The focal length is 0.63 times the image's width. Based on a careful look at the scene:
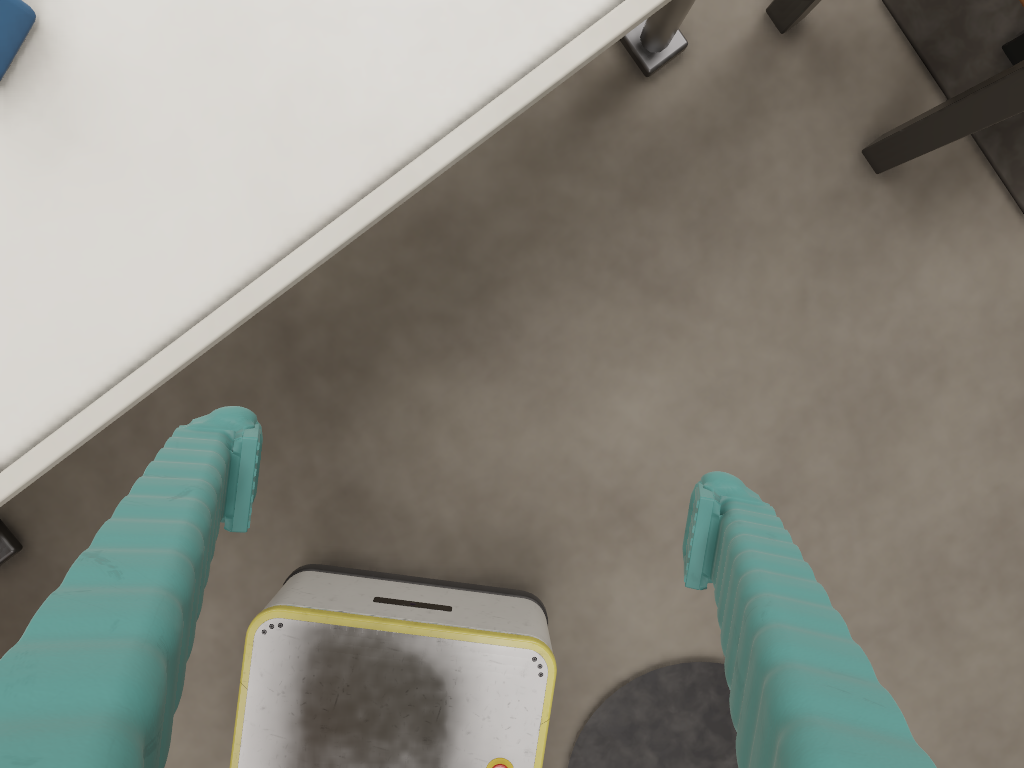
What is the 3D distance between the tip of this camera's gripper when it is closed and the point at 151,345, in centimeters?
40.1

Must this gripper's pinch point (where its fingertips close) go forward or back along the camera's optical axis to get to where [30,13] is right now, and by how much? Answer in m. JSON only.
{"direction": "forward", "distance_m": 0.228}

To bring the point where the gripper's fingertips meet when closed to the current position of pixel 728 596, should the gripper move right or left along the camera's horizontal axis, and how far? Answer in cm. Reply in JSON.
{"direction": "right", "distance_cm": 8.1}

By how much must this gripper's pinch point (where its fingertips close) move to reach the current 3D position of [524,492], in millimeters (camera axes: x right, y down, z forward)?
(42, 175, 1050)

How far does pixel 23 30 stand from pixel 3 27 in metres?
0.019

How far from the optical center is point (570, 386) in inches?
52.65

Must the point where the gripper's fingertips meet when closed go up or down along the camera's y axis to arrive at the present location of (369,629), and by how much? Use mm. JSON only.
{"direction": "down", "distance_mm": 353}

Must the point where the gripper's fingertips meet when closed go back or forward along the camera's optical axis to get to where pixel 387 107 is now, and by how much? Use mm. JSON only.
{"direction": "forward", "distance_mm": 254}

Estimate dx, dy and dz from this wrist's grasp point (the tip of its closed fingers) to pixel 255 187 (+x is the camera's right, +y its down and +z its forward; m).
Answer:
(-0.201, -0.215, 0.254)

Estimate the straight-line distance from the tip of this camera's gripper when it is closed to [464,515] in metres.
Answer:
1.075

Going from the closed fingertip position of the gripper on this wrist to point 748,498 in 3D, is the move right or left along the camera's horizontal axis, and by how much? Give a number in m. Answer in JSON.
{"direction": "right", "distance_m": 0.115}

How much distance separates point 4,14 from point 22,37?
26 millimetres

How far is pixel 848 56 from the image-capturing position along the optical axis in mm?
1312

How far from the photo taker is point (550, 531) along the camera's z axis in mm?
1356

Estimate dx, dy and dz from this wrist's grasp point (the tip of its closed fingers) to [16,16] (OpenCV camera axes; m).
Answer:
(-0.376, -0.339, 0.218)

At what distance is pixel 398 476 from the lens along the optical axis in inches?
52.67

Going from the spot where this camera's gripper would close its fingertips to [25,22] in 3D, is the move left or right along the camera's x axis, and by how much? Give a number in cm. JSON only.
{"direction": "left", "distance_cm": 37.6}

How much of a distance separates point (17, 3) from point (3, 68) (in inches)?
2.08

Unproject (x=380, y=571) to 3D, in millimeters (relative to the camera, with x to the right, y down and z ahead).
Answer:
(-271, 387, 1350)

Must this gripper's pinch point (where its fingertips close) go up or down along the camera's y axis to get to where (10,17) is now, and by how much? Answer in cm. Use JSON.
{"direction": "up", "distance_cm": 33.6}
